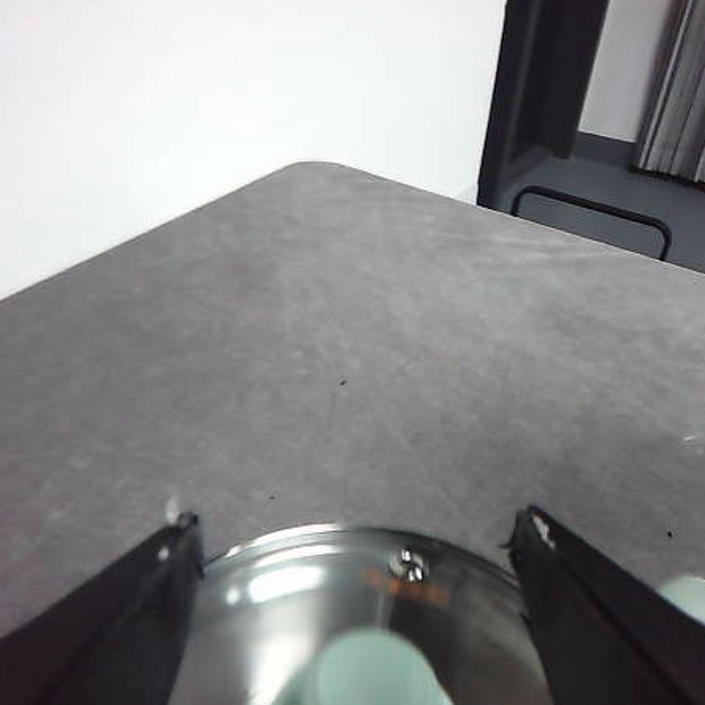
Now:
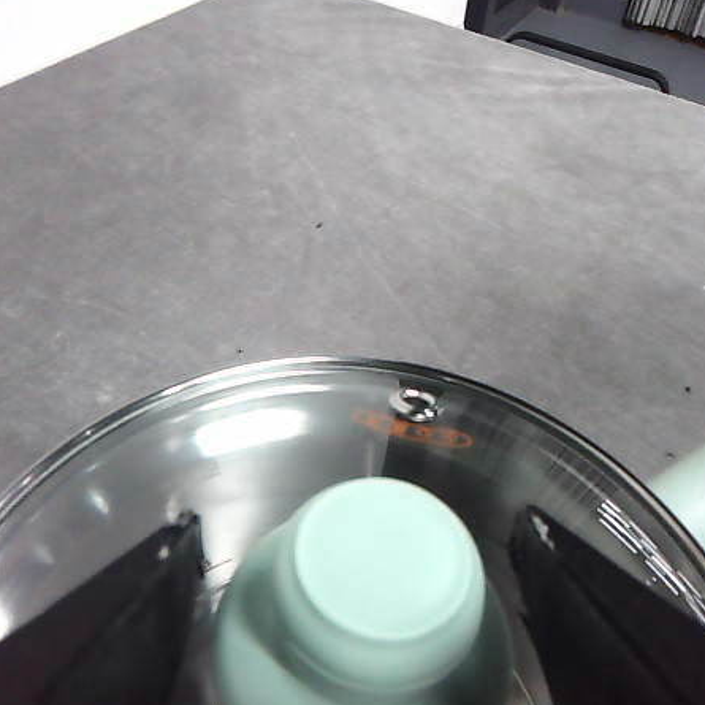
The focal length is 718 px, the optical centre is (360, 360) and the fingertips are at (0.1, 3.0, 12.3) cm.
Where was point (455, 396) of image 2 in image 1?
[443, 555]
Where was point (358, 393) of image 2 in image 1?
[367, 555]
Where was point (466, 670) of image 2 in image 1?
out of view
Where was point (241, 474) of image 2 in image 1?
[275, 619]
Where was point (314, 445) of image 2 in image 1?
[333, 595]
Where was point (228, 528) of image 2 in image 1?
[268, 661]
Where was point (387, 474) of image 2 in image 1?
[390, 618]
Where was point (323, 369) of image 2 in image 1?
[341, 536]
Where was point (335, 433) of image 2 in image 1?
[349, 586]
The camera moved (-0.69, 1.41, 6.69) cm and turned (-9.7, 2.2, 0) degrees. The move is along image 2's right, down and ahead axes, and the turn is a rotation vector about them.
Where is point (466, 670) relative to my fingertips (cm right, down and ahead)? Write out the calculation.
In image 1: out of view, so can't triangulate
Estimated depth ≈ 10.3 cm
Right of the camera = (x − centre x) × depth / focal length = (466 − 360) × 10.3 / 718 = 1.5 cm
Down from the camera = (y − centre y) × depth / focal length = (670 − 360) × 10.3 / 718 = 4.4 cm
From the fingertips = (right, down, depth) − fingertips = (1.5, 4.4, 10.3) − (0.1, 3.0, 12.3) = (1.4, 1.4, -2.0) cm
Between the fingers? yes
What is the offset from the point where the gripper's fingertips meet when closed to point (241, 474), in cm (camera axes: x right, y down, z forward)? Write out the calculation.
In image 1: (275, 619)
Lens distortion: small, but the parallax is too slight for a reliable depth
Estimated depth ≈ 17.9 cm
Right of the camera = (x − centre x) × depth / focal length = (241 − 360) × 17.9 / 718 = -3.0 cm
Down from the camera = (y − centre y) × depth / focal length = (474 − 360) × 17.9 / 718 = 2.8 cm
From the fingertips = (right, down, depth) − fingertips = (-3.0, 2.8, 17.9) − (0.1, 3.0, 12.3) = (-3.1, -0.2, 5.6) cm
Between the fingers? no
